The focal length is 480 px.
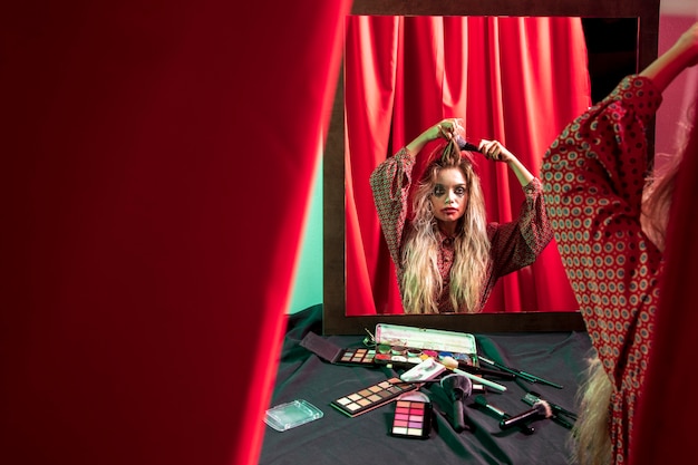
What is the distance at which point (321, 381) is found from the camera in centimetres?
122

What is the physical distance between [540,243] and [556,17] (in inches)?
29.2

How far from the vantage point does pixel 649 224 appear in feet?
2.11

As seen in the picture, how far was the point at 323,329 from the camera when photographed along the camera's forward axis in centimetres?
160

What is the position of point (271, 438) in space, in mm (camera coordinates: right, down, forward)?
(-153, 407, 947)

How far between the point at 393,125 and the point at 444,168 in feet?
0.71

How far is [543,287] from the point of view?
1622mm

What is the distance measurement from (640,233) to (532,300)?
1.05 metres

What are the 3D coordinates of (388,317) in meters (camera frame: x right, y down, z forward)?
(0.13, 0.28, 1.59)

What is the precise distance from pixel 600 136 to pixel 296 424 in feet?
2.58

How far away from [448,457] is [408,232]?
79 cm

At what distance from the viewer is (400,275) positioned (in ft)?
5.19

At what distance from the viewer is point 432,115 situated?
156 centimetres

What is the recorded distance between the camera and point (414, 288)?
1582 mm

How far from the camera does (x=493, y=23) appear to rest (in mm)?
1559

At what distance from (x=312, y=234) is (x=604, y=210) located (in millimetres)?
1091

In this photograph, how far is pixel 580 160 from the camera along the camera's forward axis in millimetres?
720

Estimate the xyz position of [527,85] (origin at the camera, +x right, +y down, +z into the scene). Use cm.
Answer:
(59, -48, 157)
